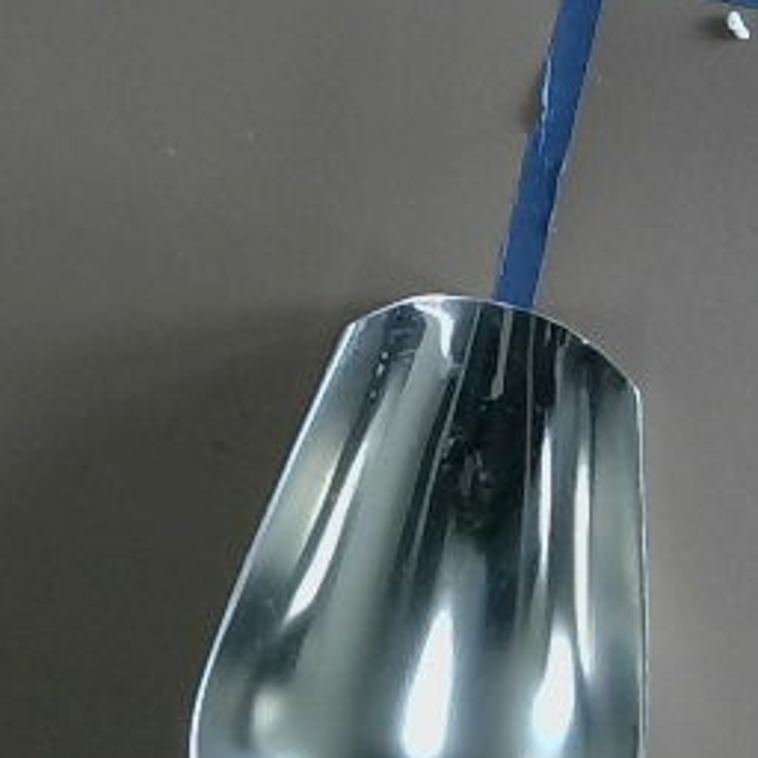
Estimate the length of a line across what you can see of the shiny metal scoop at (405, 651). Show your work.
True size ≈ 9.8 cm
Edges: (214, 651), (644, 651)
Size in the image = 644 - 214 = 430 px
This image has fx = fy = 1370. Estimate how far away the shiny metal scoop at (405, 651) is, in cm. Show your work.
Depth = focal length × true size / size in the image = 1370 × 9.8 / 430 = 31.2 cm
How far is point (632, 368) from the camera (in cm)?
33.7
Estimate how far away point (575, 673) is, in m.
0.31
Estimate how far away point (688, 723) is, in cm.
33.6
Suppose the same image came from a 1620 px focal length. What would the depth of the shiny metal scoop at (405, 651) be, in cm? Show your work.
Depth = focal length × true size / size in the image = 1620 × 9.8 / 430 = 36.9 cm
